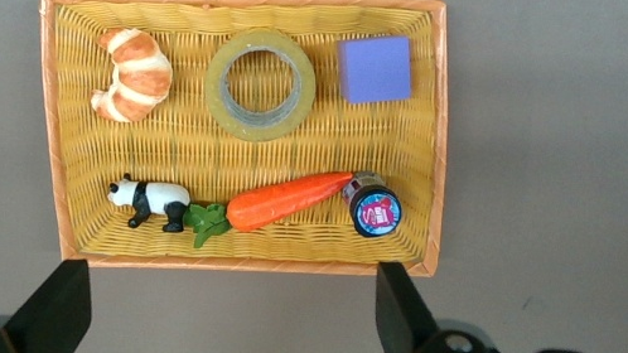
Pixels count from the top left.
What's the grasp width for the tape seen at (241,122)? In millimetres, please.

About 111 millimetres.

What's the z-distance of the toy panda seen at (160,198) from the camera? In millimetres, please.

It's about 532 millimetres away.

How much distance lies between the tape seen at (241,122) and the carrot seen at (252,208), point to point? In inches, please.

3.8 inches

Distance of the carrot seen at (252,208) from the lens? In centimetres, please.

Around 52.0 centimetres.

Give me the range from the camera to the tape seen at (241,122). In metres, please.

Approximately 0.494 metres.

